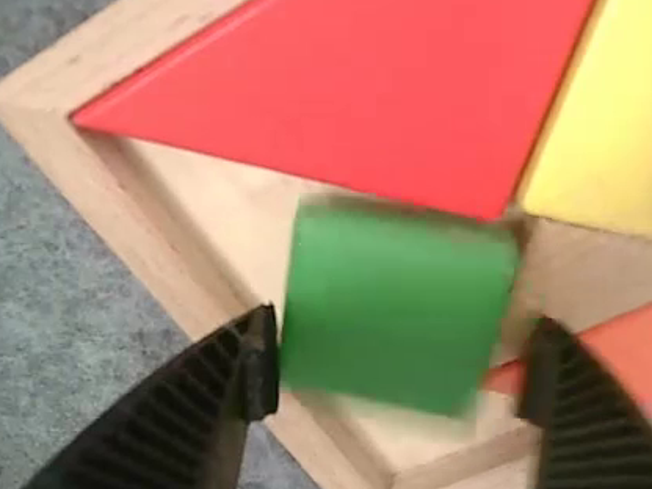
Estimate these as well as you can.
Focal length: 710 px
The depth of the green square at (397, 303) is 4.6 in.
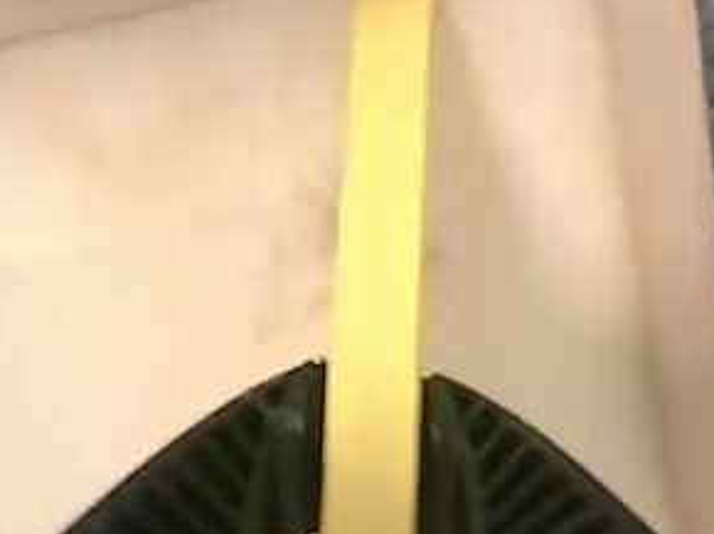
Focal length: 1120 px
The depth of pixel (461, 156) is 5.4 in.
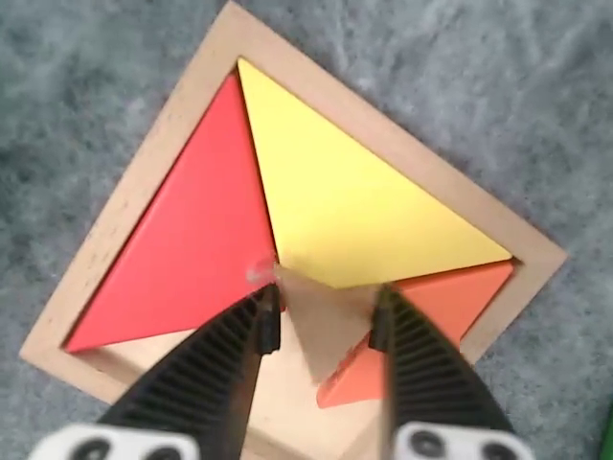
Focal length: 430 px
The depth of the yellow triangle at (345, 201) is 5.0 in.
